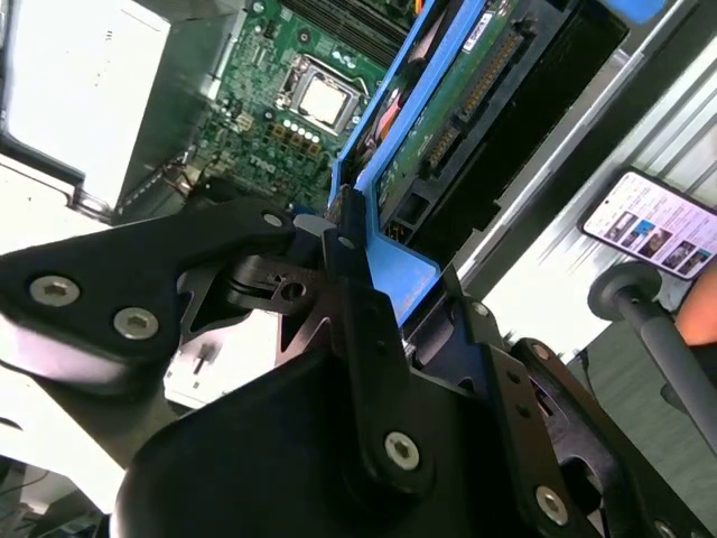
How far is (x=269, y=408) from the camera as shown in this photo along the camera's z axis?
0.070 meters

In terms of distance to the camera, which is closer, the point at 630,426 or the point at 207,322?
the point at 207,322

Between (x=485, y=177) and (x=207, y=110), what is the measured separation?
35.0 centimetres

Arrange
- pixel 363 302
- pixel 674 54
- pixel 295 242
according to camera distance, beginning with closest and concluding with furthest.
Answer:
1. pixel 363 302
2. pixel 295 242
3. pixel 674 54

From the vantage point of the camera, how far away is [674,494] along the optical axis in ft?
0.296

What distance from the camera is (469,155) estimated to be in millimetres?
127

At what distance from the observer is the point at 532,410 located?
9.0cm

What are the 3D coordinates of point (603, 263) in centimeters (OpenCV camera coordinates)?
(28.0, -0.2, 50.1)

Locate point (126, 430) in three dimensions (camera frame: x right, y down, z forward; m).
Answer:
(-0.035, 0.025, 0.066)

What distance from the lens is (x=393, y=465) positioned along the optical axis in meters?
0.063

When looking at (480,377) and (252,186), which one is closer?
(480,377)

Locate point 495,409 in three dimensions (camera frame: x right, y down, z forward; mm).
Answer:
(27, 28, 87)

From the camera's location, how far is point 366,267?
11.3cm

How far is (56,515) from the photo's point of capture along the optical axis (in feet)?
6.666

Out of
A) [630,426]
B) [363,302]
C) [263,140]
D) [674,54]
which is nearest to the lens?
[363,302]

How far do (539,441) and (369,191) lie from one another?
100 mm

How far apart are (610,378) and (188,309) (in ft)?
6.646

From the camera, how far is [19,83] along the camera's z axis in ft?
0.864

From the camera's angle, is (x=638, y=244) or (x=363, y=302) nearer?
(x=363, y=302)

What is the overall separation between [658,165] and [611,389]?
1.660m

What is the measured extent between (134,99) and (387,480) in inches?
11.10

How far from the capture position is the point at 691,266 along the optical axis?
1.605ft
